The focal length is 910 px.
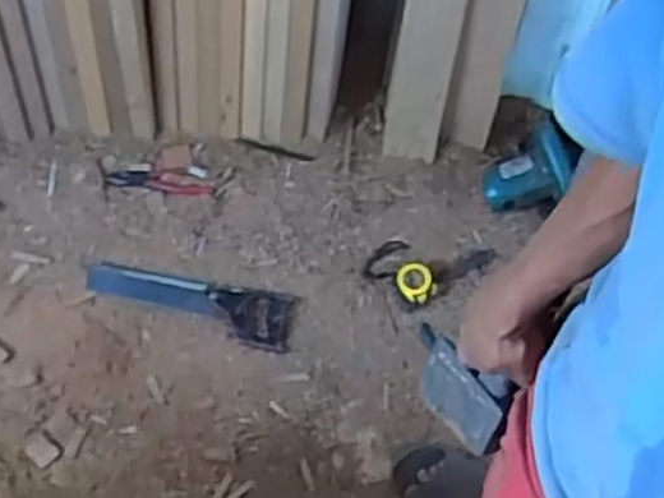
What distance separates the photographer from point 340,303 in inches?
59.37

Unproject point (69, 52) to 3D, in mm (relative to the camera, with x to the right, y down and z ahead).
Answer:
(-427, -319, 1485)

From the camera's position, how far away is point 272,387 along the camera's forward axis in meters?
1.46

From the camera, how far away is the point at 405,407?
145.7 centimetres

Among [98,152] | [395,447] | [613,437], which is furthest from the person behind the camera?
[98,152]

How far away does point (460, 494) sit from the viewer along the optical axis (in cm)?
139.2

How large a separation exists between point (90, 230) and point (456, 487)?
0.74 metres

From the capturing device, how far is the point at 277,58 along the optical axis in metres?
1.55

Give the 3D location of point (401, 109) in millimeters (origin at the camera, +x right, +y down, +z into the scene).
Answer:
(117, -234, 1529)

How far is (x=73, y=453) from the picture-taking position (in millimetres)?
1425

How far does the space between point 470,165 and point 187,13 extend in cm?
55.8

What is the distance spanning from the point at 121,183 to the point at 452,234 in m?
0.58

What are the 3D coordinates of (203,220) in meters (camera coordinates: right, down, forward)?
(-0.220, -0.049, 1.563)

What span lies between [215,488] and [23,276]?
0.48 meters

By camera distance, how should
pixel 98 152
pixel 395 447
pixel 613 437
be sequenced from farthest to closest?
1. pixel 98 152
2. pixel 395 447
3. pixel 613 437

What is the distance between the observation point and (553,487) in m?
0.57

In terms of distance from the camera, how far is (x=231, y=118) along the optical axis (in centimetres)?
157.2

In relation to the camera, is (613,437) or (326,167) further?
(326,167)

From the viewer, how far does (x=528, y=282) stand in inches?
27.63

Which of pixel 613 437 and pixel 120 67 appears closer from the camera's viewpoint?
pixel 613 437

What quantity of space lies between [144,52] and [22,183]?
0.31 m

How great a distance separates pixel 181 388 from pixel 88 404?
0.15 metres

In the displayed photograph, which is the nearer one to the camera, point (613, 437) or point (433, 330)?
point (613, 437)
